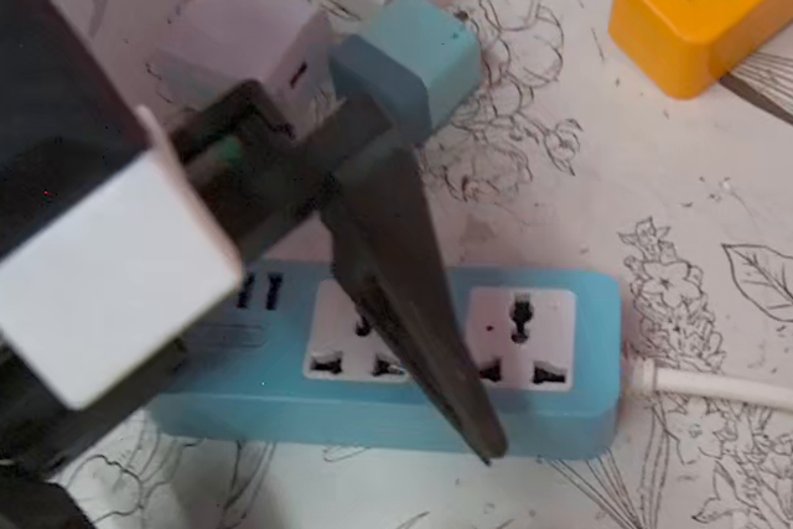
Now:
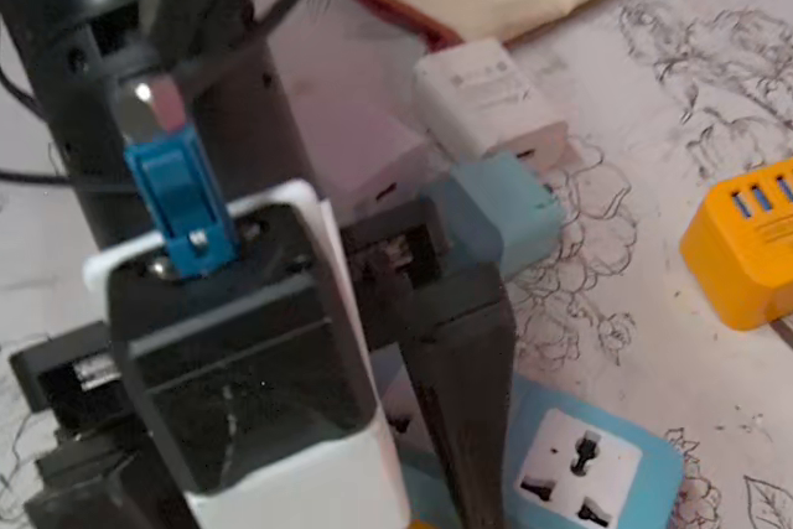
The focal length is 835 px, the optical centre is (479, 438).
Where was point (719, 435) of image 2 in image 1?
[689, 212]
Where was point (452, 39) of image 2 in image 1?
out of view
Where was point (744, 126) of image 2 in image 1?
out of view
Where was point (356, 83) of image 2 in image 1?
out of view
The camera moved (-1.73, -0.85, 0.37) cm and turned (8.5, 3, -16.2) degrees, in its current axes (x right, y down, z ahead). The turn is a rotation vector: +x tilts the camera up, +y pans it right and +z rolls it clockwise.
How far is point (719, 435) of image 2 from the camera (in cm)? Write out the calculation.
In image 1: (689, 212)
Lens distortion: small, but non-square pixels can throw off triangulation
Depth by eye ≈ 31.7 cm
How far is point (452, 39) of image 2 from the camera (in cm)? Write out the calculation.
In image 1: out of view, so can't triangulate
Depth by eye ≈ 39.2 cm
